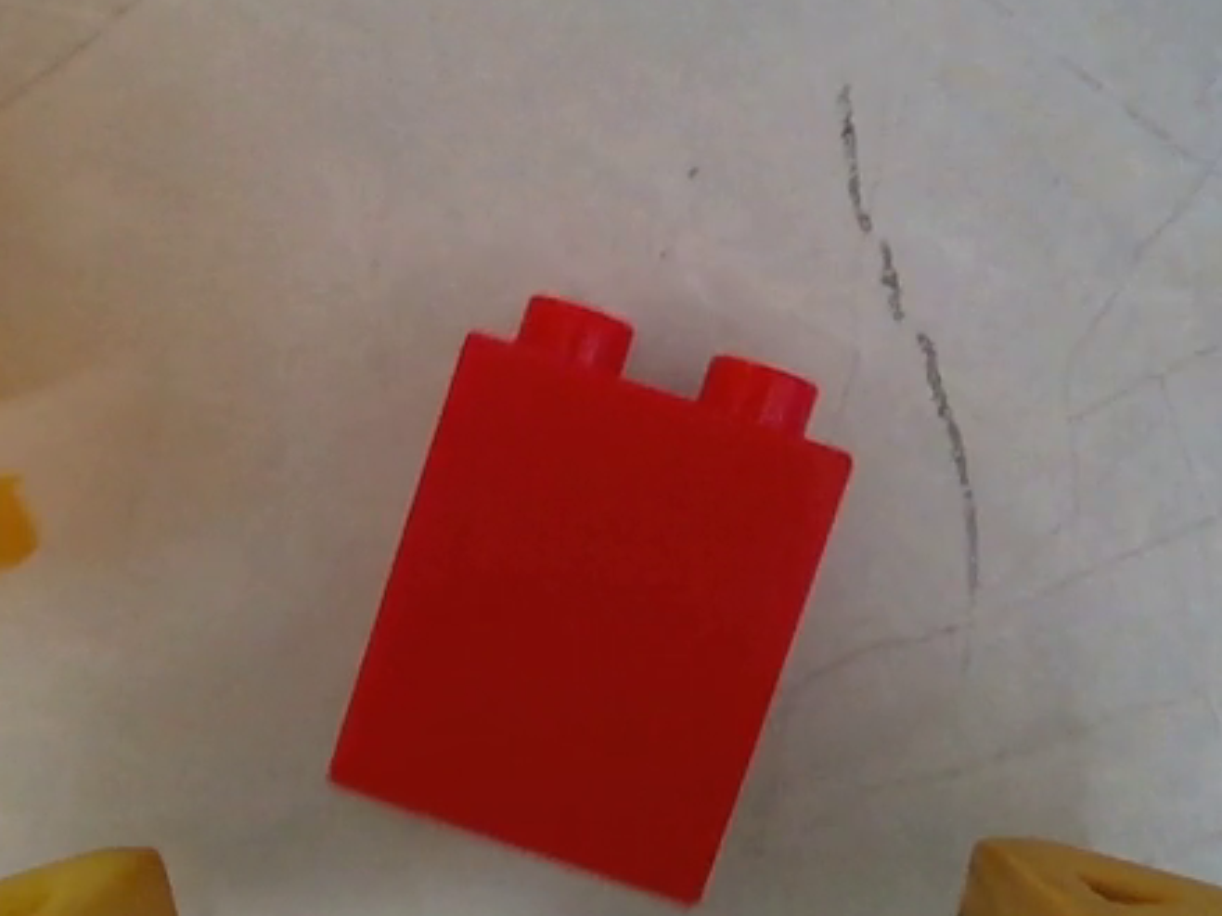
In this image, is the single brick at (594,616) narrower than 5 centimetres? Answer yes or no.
yes
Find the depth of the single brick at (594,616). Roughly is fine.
9 centimetres
